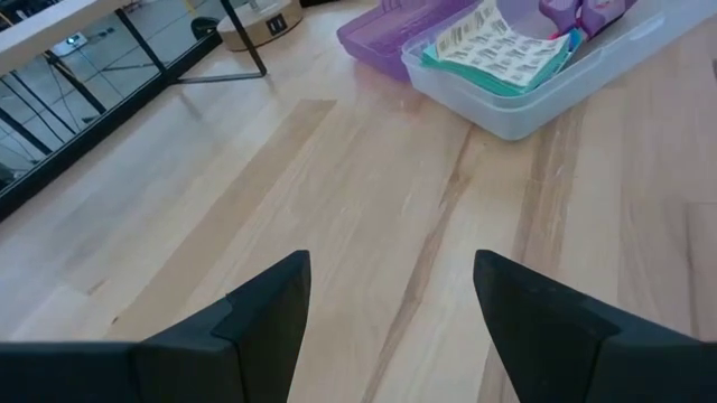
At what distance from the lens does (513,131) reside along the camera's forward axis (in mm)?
237

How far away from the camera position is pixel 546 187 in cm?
21.0

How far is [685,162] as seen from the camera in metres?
0.193

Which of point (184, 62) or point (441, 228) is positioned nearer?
point (441, 228)

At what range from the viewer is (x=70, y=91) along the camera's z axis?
2761mm

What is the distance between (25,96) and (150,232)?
3272mm

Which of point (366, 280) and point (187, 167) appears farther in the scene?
point (187, 167)

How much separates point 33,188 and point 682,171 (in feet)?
2.026

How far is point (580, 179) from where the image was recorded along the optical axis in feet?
0.677

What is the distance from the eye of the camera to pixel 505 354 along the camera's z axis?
8.9 cm

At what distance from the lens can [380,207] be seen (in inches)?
9.43

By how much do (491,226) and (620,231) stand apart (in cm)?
6.1

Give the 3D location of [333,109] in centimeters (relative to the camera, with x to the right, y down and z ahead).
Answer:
(-2.7, -9.2, 35.1)

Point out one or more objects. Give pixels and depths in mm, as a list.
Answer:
- greenish patterned card pack (499, 50): 255 mm

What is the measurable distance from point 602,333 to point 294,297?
6.3 centimetres

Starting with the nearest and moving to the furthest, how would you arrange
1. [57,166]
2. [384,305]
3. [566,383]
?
[566,383], [384,305], [57,166]

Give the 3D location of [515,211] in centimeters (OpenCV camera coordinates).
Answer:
(8.8, 0.4, 20.6)

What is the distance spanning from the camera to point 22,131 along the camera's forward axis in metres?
2.497
